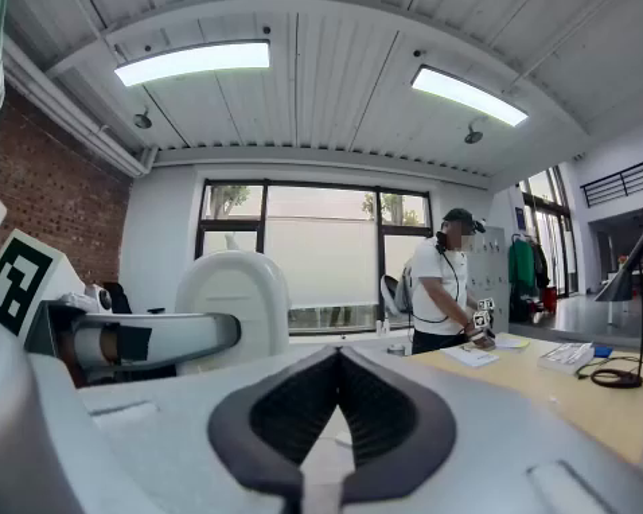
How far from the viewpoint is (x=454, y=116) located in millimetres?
1583

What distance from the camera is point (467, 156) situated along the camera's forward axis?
7.343 feet

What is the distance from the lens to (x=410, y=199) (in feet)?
9.331

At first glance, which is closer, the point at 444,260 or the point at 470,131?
the point at 444,260

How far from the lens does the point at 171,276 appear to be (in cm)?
225.1

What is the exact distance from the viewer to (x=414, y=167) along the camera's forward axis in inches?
98.70

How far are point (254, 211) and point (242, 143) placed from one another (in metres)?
0.901

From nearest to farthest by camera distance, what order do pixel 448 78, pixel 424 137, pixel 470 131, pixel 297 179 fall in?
pixel 448 78
pixel 470 131
pixel 424 137
pixel 297 179

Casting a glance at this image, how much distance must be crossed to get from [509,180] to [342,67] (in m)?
3.066

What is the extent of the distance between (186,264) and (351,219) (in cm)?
222.4

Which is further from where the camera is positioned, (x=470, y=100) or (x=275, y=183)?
(x=275, y=183)

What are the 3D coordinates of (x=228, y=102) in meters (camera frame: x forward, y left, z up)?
(1.590, 0.946, 1.480)

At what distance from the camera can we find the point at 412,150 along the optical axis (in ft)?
7.538

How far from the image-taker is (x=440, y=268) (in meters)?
1.066

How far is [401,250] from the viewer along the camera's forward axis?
108.76 inches

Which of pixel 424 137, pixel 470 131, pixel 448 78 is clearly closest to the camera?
pixel 448 78

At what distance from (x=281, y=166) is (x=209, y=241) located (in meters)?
1.387

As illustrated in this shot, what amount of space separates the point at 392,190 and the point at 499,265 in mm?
1893

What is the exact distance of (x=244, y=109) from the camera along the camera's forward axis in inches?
66.92

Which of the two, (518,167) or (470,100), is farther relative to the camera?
(518,167)

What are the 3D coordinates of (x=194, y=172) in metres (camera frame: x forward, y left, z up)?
(2.376, 1.726, 1.100)

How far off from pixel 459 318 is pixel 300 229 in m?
2.109

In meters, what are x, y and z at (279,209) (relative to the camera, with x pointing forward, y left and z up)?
(2.648, 0.573, 0.636)
